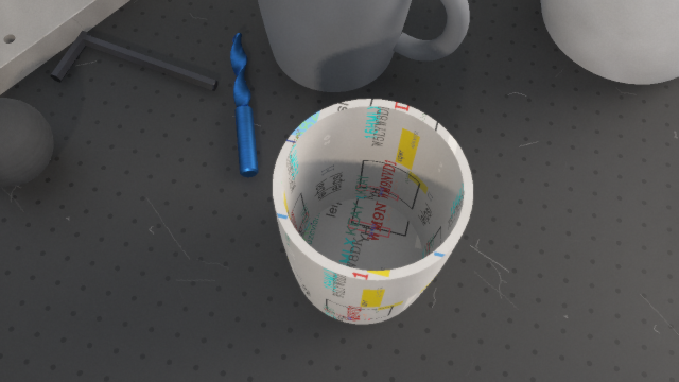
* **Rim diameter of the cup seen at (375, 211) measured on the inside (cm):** 6.3
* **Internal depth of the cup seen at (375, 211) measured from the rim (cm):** 7.3
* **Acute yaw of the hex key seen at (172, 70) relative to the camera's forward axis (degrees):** 71
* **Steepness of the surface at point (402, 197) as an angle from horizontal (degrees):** 85
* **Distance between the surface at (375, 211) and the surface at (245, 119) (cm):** 7.7
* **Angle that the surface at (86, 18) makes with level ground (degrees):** 90
